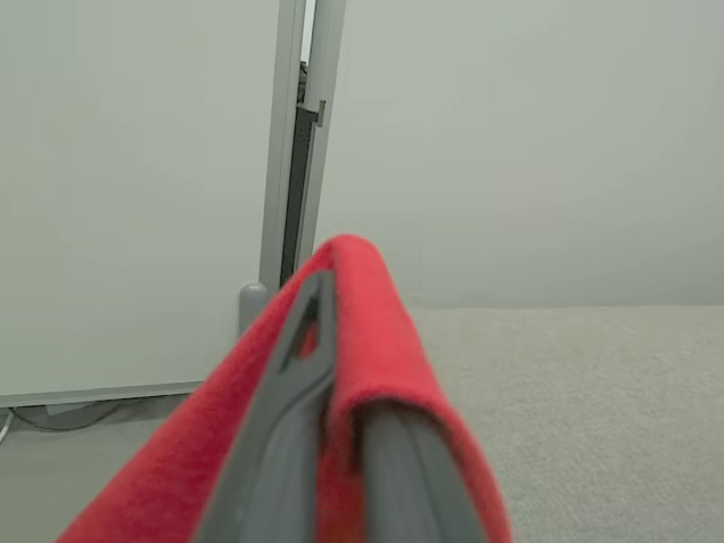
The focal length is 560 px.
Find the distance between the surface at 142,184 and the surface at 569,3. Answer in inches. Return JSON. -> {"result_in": 23.5}
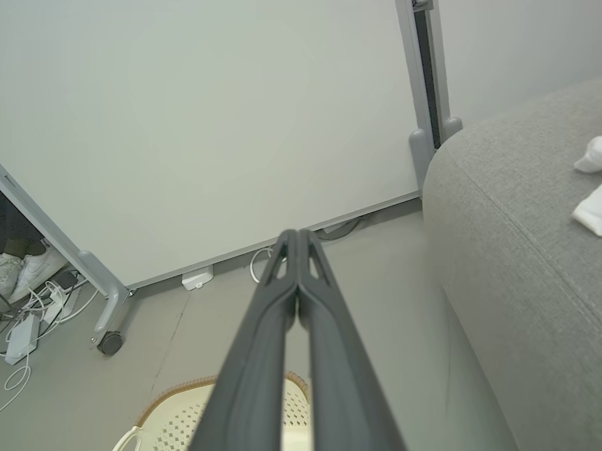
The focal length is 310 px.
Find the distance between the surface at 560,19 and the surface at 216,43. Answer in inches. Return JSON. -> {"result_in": 26.7}
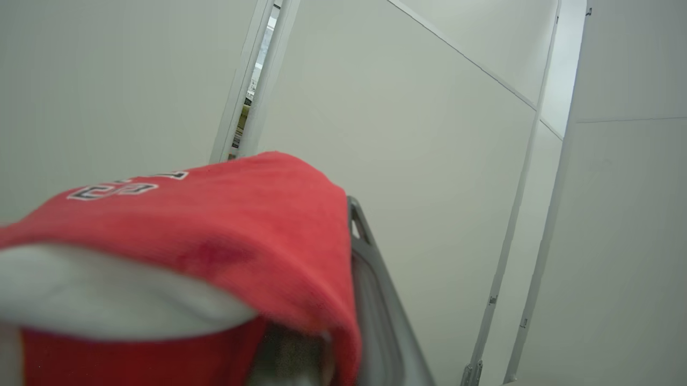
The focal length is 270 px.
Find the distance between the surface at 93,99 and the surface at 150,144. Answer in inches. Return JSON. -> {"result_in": 4.1}
